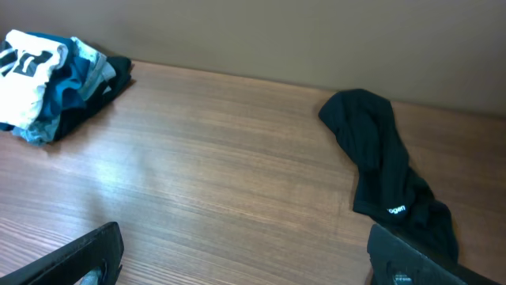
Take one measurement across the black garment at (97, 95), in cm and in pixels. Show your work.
Physical span ≈ 28.3 cm
Edge pixels: (60, 139), (128, 59)
Span in the image = √((128 − 60)² + (139 − 59)²) = 105 px
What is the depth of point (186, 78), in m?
0.726
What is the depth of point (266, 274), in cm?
45.8
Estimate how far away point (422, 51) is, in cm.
54.0
